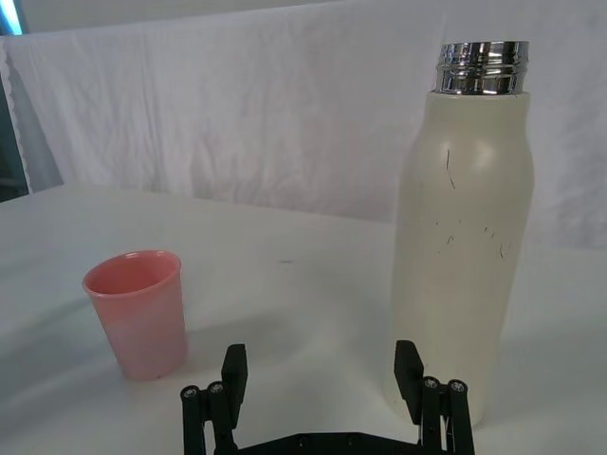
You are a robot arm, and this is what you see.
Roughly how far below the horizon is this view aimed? around 23 degrees
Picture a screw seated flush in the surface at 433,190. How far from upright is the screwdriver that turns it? around 83 degrees
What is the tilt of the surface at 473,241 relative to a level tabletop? around 88 degrees
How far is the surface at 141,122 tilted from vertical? around 2 degrees
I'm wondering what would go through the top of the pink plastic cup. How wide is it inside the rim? around 61 mm
